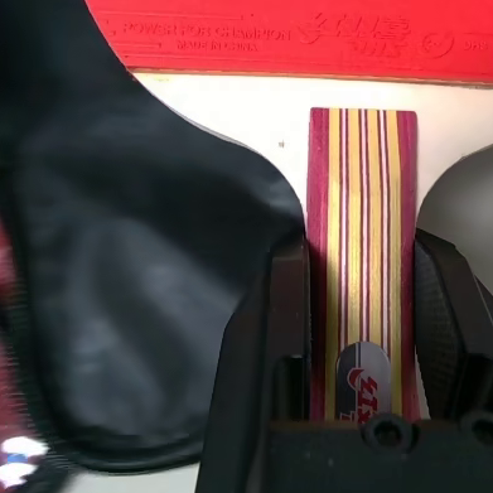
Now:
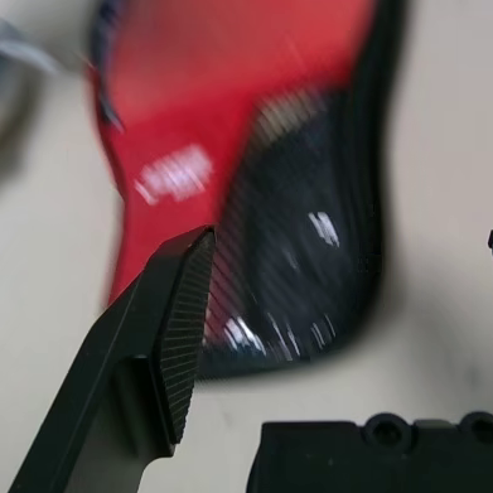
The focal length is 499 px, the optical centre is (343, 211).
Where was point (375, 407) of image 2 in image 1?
hidden
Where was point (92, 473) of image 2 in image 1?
on the gripper
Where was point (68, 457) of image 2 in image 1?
on the gripper
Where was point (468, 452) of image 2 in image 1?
on the gripper
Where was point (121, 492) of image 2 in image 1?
on the gripper
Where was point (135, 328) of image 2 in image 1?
on the gripper
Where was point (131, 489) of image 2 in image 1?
on the gripper
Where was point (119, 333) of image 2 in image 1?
on the gripper
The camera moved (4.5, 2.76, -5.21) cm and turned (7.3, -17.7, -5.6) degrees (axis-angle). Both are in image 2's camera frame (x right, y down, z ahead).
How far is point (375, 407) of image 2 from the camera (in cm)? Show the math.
Same point in image 1: hidden, so can't triangulate
Estimated depth ≈ 18.9 cm
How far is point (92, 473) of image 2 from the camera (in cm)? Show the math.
Same point in image 1: it moves with the camera, so can't triangulate
Estimated depth ≈ 6.6 cm
